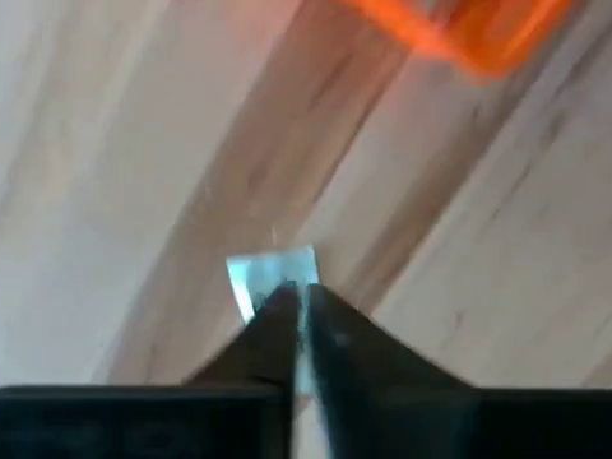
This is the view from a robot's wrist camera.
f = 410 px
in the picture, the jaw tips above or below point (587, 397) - above
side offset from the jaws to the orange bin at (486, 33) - right 67 millimeters
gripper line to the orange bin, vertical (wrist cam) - up 73 millimeters
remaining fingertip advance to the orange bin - 65 millimeters
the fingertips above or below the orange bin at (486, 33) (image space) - below
